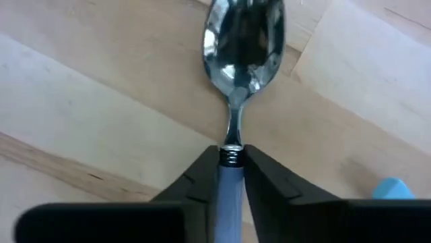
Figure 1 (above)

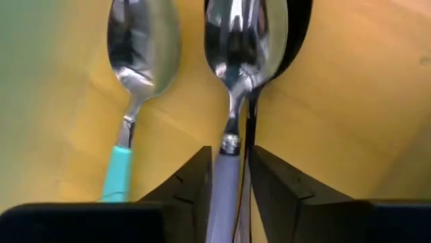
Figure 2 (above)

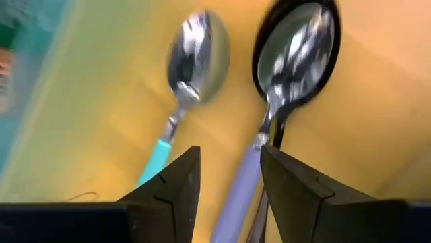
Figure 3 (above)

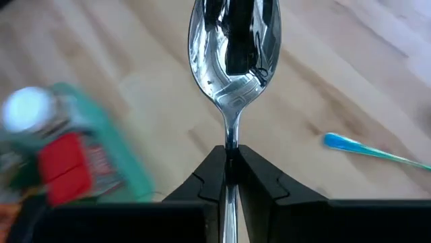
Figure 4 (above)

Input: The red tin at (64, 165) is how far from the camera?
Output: It's roughly 22.6 centimetres from the lens.
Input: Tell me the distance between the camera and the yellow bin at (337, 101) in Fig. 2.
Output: Approximately 10.6 centimetres.
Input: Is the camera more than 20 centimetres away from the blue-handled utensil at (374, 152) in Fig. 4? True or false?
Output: True
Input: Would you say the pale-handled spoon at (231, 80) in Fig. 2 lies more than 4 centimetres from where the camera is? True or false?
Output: True
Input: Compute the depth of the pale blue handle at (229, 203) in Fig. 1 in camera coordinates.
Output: About 10.3 centimetres from the camera.
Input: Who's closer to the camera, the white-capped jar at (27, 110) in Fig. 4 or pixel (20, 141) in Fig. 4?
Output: The white-capped jar at (27, 110) in Fig. 4 is the nearer one.
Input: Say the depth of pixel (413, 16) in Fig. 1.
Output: 11.4 centimetres or so.
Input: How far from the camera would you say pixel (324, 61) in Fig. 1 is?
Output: Roughly 11.5 centimetres from the viewpoint.
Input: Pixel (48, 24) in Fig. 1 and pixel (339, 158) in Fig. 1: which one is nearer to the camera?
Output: Pixel (48, 24) in Fig. 1 is closer to the camera.
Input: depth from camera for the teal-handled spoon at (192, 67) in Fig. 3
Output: Maybe 12.6 centimetres.
